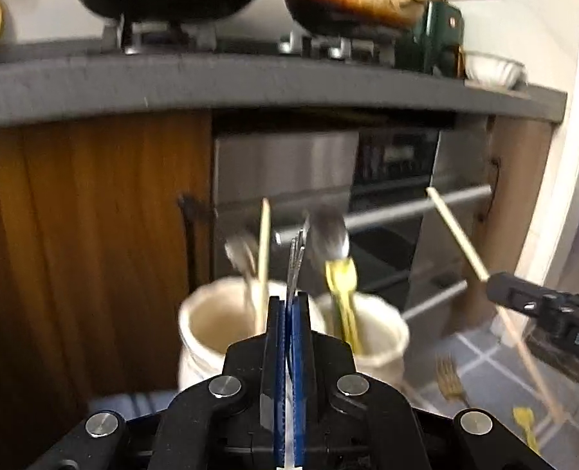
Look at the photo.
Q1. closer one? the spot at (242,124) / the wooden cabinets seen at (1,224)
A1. The wooden cabinets seen at (1,224), by the look of it.

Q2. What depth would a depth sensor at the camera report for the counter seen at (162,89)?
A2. Somewhere near 30.1 centimeters.

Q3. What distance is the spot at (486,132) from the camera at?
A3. The depth is 70.0 centimeters.

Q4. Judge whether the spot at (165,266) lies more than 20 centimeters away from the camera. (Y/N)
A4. Y.

